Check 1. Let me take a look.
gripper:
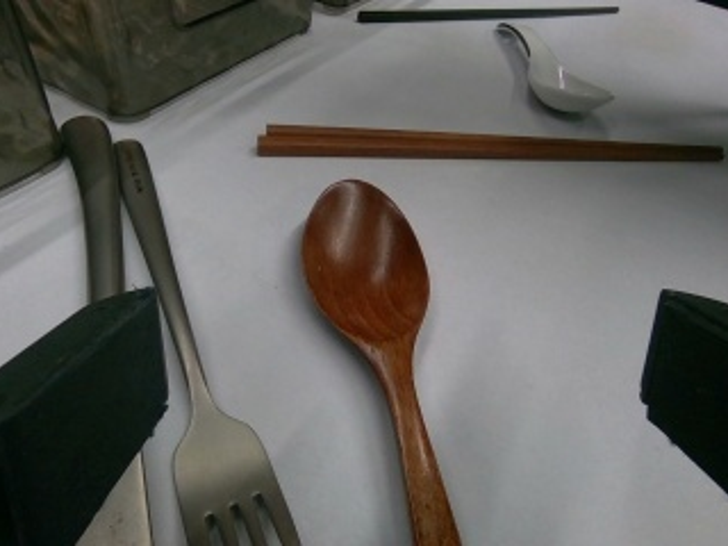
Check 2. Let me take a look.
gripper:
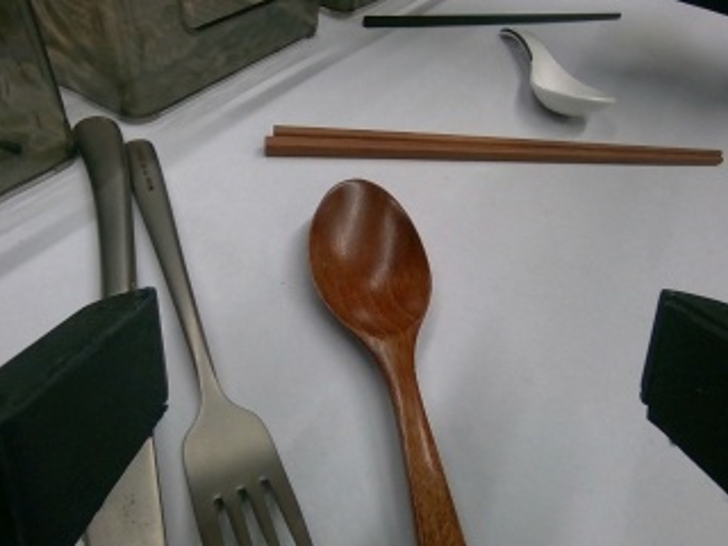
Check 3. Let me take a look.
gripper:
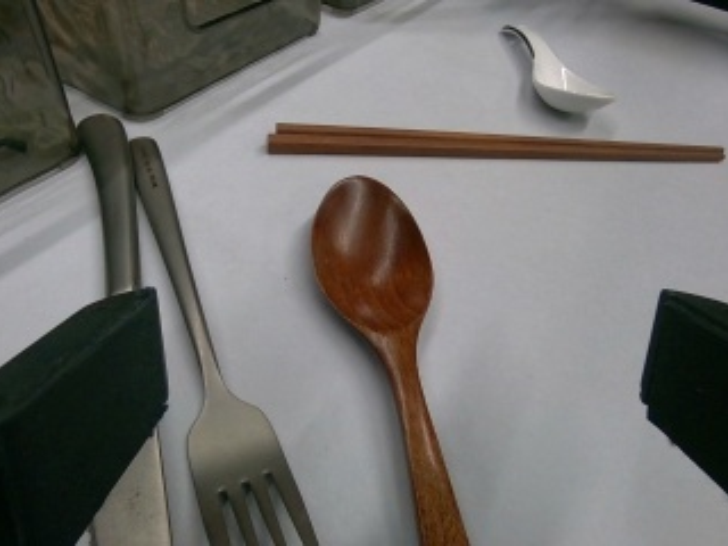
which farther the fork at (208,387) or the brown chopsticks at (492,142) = brown chopsticks
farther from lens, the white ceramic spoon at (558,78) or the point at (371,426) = white ceramic spoon at (558,78)
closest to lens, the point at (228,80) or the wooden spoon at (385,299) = wooden spoon at (385,299)
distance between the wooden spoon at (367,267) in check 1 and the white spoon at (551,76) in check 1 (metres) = 0.190
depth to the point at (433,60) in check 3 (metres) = 0.309
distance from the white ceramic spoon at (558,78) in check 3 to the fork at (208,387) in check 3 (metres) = 0.257
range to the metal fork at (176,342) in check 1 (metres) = 0.147
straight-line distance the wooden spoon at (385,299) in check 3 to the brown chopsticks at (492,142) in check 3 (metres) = 0.123
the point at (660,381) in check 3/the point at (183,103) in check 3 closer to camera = point at (660,381) in check 3
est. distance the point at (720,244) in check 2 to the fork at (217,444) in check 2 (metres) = 0.230
